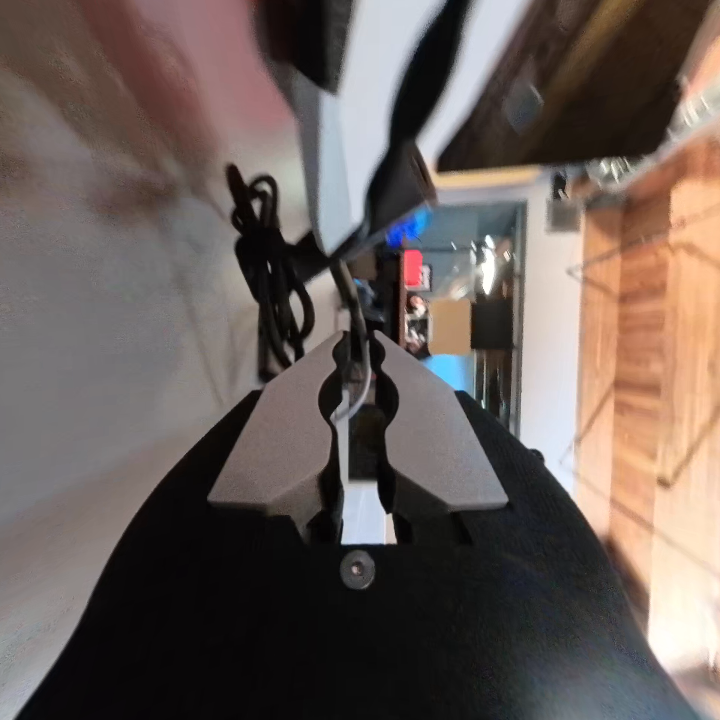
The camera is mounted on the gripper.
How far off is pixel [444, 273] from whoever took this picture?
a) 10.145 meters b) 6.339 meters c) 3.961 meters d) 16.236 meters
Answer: c
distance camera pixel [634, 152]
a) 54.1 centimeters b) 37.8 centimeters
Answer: a
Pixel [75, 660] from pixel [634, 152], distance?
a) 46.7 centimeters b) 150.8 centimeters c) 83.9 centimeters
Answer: c
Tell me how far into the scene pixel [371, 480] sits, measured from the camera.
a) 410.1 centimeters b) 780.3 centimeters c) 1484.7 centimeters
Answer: a
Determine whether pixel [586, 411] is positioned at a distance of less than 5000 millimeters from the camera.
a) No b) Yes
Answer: b
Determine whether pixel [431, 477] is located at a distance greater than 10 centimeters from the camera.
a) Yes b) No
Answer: b
